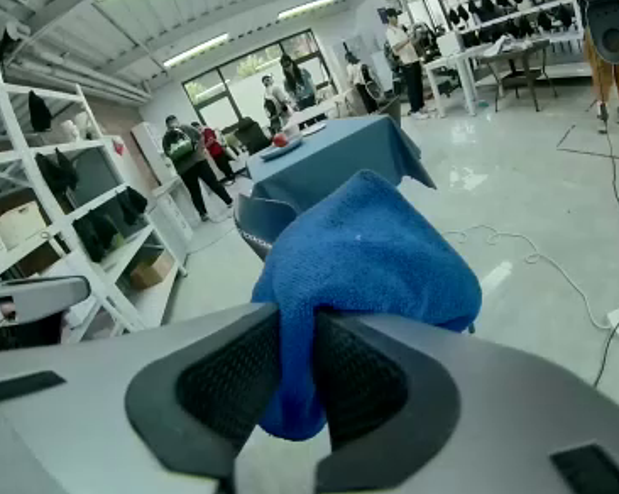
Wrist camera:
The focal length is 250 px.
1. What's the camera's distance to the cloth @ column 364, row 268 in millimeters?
111
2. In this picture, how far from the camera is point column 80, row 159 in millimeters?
1653
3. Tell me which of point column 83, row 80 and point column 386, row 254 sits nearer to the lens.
point column 386, row 254
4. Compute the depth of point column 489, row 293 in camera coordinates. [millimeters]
1007
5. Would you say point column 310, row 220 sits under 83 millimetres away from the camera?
No
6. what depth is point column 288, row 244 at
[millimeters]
119
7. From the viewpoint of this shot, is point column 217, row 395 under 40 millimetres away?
No
